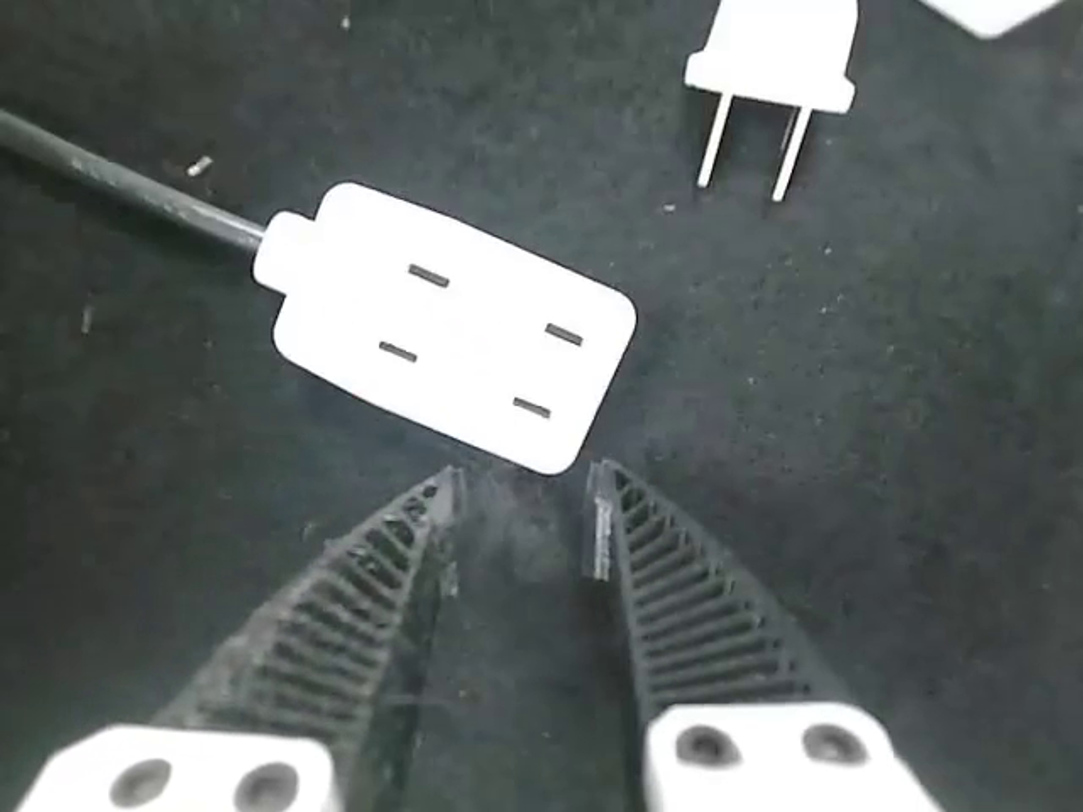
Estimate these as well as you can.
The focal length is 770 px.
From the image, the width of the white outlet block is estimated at 32 millimeters.
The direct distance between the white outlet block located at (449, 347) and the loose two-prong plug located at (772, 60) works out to 64 millimeters.
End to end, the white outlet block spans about 59 millimeters.
